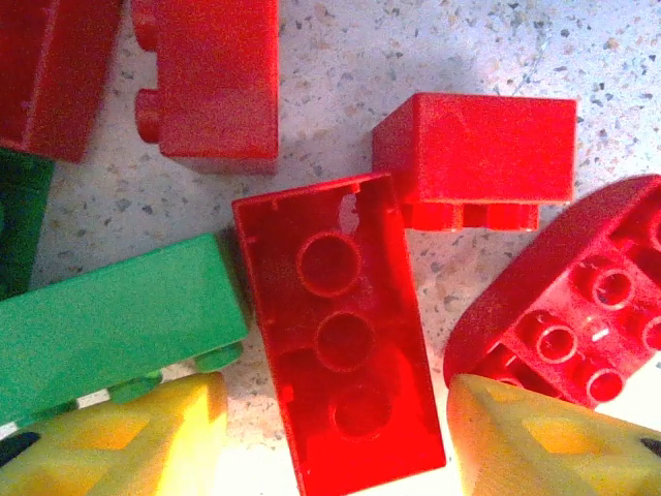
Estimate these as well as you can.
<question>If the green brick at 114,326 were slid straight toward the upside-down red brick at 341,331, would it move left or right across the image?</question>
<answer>Right.</answer>
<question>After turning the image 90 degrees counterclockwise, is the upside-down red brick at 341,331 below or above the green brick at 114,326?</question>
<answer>Above.</answer>
